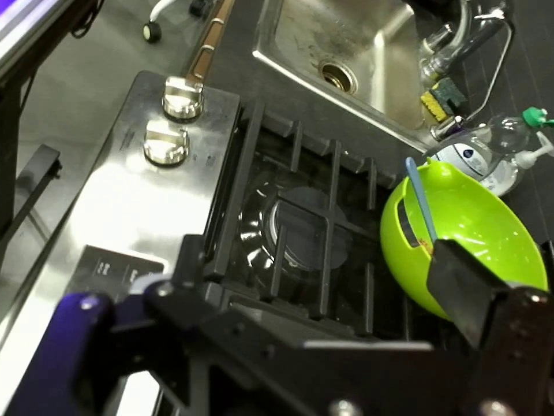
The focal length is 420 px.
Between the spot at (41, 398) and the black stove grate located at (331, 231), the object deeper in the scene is the black stove grate located at (331, 231).
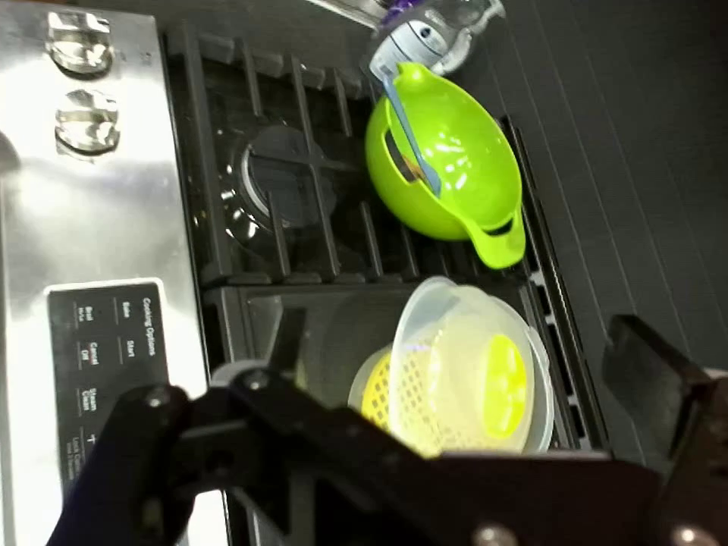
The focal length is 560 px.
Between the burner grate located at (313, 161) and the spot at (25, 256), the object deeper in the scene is the burner grate located at (313, 161).
